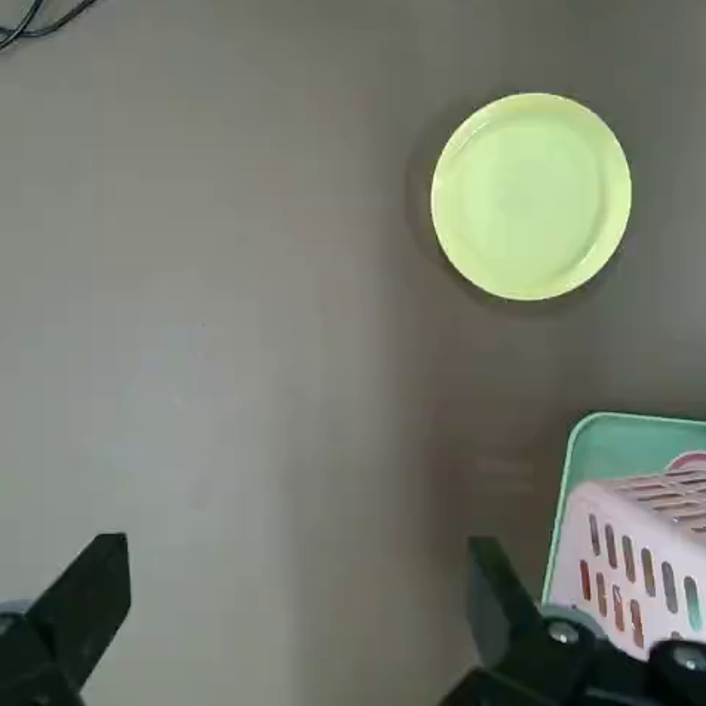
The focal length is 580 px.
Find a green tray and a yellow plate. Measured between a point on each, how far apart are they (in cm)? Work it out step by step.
Green tray: at (611, 445), depth ≈ 57.1 cm
Yellow plate: at (531, 186), depth ≈ 53.8 cm
Difference across the image ≈ 26.5 cm
Depth difference = 57.1 − 53.8 = 3.3 cm
Total distance = √(difference across the image² + depth difference²) = √(26.5² + 3.3²) = 26.7 cm
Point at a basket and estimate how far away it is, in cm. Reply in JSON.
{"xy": [687, 551], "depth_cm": 31.6}
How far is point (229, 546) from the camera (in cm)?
58.2
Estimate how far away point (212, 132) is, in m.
0.531
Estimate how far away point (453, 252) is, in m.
0.536
